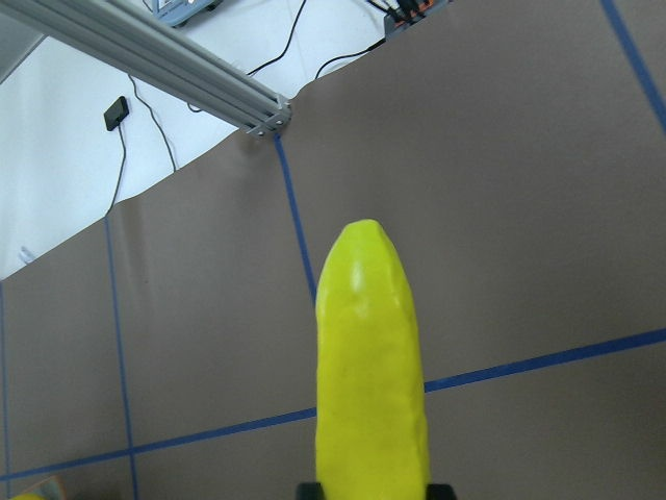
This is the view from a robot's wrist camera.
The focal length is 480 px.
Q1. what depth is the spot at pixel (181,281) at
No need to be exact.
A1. 72 centimeters.

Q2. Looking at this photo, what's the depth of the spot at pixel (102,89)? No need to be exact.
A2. 112 centimeters.

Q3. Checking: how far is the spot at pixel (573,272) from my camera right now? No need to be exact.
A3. 44 centimeters.

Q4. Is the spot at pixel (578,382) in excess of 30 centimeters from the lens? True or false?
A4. True.

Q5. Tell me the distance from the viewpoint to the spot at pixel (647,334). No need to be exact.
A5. 40 centimeters.

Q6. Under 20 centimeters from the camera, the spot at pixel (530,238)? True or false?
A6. False.

